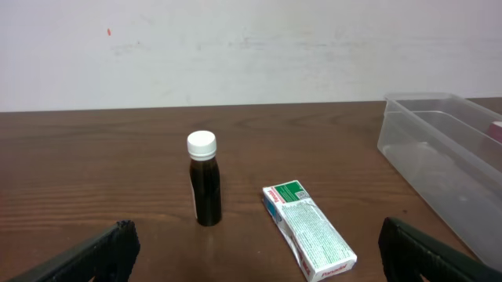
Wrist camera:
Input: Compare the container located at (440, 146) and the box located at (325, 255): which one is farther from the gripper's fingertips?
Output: container
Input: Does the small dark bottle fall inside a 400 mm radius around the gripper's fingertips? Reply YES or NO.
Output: YES.
